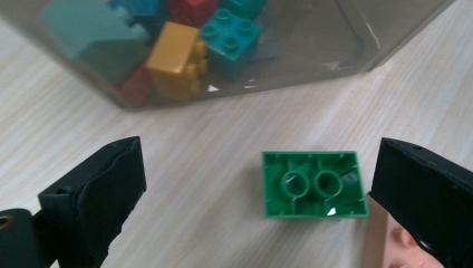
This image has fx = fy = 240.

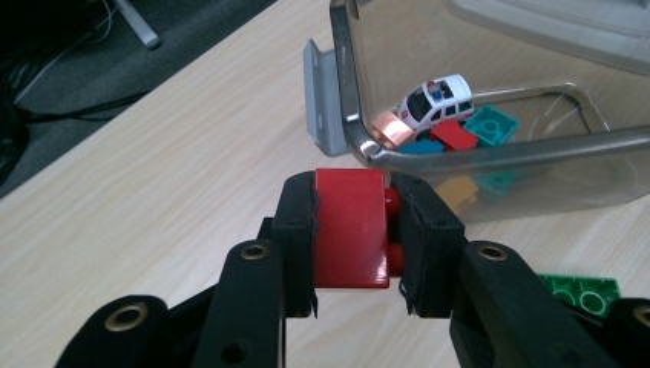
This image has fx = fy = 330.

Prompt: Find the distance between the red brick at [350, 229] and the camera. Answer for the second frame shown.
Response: Maybe 94 millimeters.

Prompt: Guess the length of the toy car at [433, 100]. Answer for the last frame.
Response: 61 millimeters end to end.

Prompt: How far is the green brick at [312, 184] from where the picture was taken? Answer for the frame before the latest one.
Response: It's 117 millimeters away.

